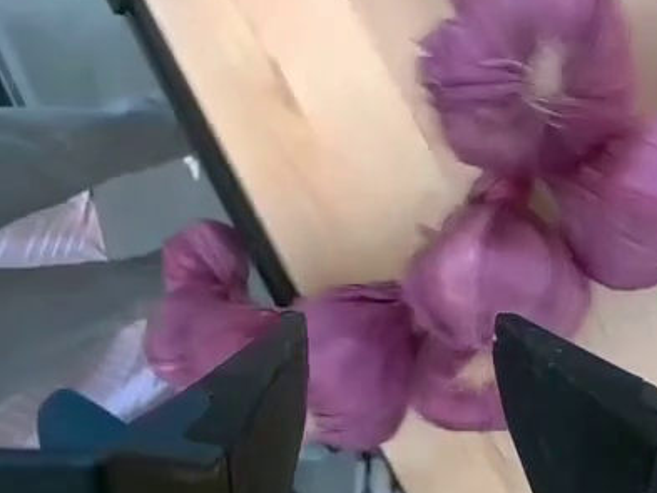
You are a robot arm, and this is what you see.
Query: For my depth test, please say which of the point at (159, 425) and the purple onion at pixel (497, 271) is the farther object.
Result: Of the point at (159, 425) and the purple onion at pixel (497, 271), the more remote from the camera is the purple onion at pixel (497, 271).
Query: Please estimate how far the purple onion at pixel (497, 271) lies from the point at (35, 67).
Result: distance from the purple onion at pixel (497, 271) to the point at (35, 67) is roughly 93.0 inches
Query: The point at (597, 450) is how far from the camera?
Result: The scene depth at the point at (597, 450) is 2.7 inches.
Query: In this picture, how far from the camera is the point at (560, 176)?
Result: Looking through the camera, the point at (560, 176) is about 5.0 inches away.
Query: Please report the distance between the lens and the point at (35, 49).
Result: From the lens, the point at (35, 49) is about 80.5 inches away.
